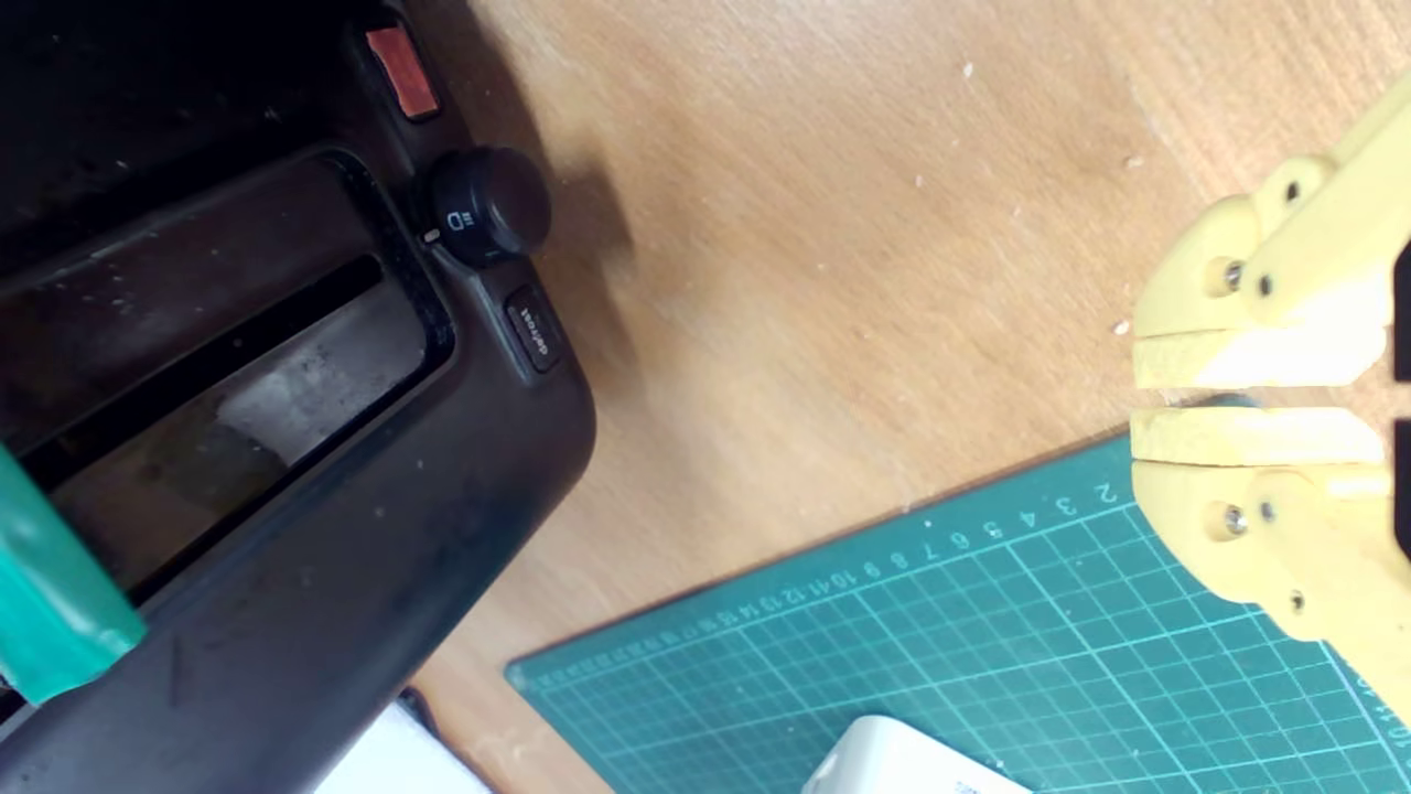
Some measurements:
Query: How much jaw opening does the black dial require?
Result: Somewhere near 3.9 cm.
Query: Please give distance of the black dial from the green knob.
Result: Estimated: 16.1 cm.
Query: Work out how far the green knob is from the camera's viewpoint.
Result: The depth is 14.9 cm.
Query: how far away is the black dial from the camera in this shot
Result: 26.6 cm.
